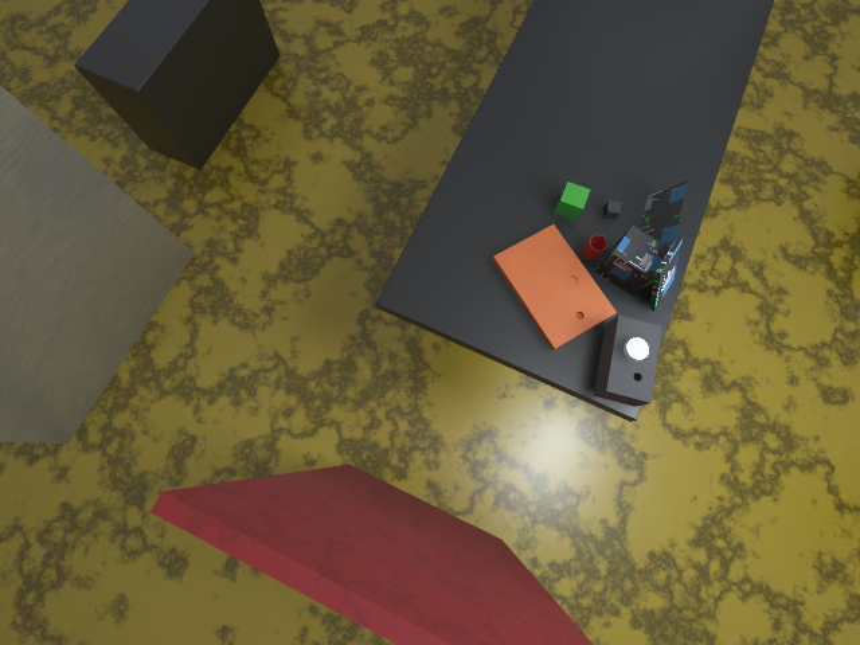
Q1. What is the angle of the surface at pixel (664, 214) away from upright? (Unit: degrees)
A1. 26°

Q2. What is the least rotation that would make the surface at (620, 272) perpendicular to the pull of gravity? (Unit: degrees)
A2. 90°

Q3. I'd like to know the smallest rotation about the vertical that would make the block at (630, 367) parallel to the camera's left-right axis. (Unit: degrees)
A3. 75°

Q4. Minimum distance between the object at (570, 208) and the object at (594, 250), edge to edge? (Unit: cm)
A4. 5.5 cm

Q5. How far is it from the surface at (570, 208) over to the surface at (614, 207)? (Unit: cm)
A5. 9.0 cm

